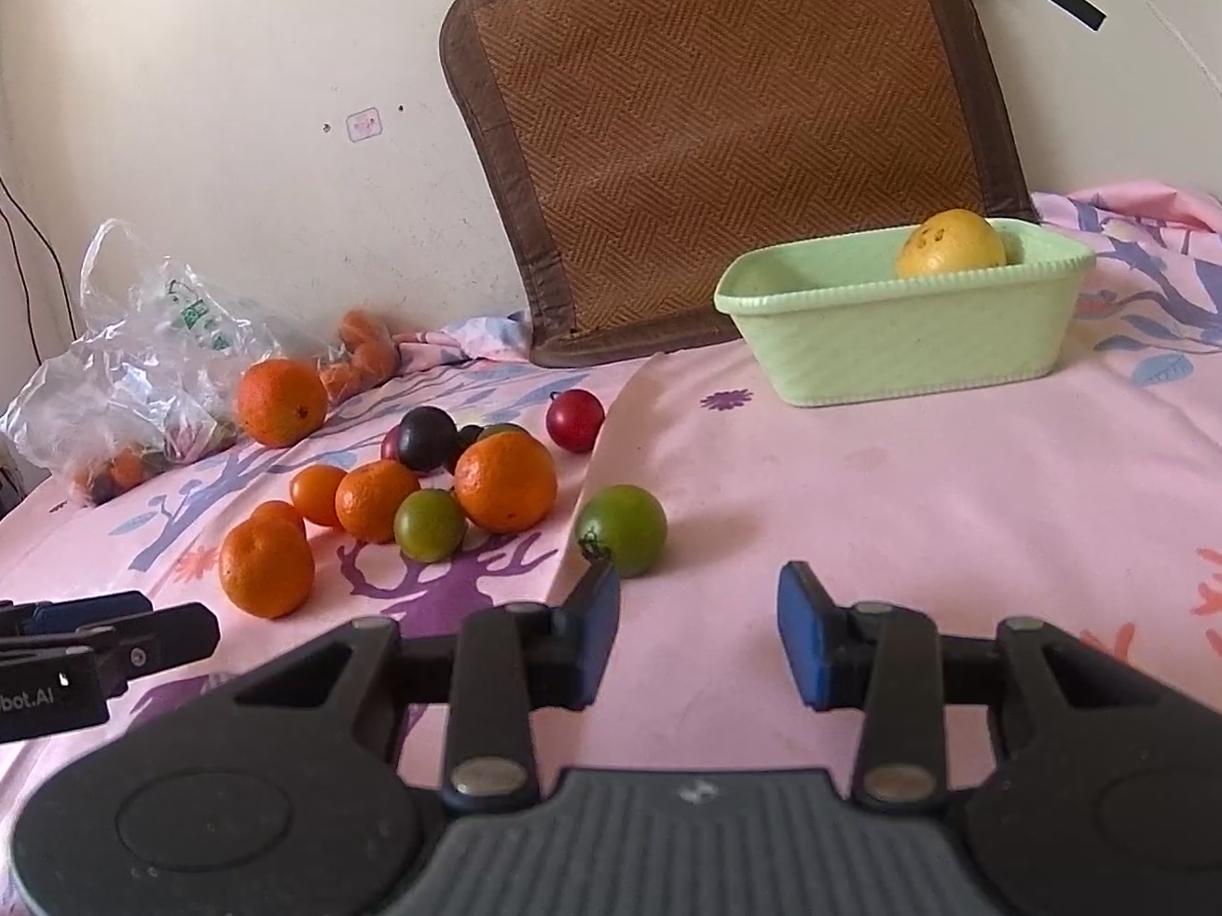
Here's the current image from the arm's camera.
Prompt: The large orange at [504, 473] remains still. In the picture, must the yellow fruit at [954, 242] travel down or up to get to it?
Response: Down

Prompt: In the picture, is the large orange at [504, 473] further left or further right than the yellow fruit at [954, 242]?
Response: Left

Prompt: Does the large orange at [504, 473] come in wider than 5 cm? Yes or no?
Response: No

